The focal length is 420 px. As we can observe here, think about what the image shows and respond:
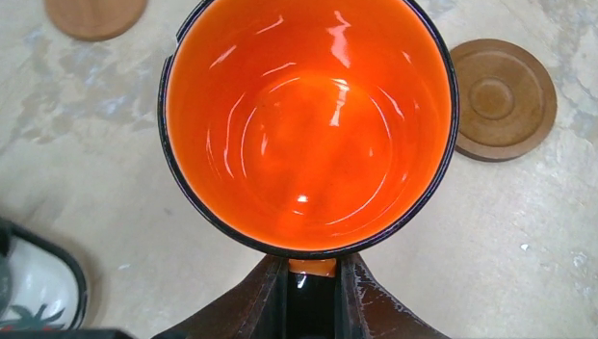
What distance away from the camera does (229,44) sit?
0.132 m

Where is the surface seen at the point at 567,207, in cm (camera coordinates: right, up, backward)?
(22.2, -3.1, -32.0)

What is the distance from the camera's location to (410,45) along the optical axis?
12.6 cm

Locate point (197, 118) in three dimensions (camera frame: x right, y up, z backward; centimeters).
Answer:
(-3.0, 1.5, -13.0)

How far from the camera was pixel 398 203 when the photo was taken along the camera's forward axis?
12.1 centimetres

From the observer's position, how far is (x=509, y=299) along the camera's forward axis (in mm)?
305

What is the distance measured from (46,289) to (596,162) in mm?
456

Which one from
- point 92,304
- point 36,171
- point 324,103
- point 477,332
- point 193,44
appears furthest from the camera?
point 36,171

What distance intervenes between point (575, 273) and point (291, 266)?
0.968 ft

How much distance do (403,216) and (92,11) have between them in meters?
0.385

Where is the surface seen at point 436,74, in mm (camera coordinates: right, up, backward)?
(41, 28, -121)

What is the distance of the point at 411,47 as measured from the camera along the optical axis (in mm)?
126

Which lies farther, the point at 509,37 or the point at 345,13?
the point at 509,37

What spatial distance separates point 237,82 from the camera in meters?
0.141

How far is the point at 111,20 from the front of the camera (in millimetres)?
390

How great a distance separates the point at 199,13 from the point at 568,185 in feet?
1.082

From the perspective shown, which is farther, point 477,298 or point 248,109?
point 477,298

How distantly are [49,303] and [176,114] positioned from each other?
28.4 cm

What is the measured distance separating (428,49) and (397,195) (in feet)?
0.147

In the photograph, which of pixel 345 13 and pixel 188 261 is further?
pixel 188 261

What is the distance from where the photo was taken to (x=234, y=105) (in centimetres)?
14.4

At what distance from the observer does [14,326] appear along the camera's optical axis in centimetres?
32.5

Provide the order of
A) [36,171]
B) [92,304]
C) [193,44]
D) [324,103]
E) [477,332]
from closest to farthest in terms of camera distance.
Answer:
[193,44]
[324,103]
[477,332]
[92,304]
[36,171]
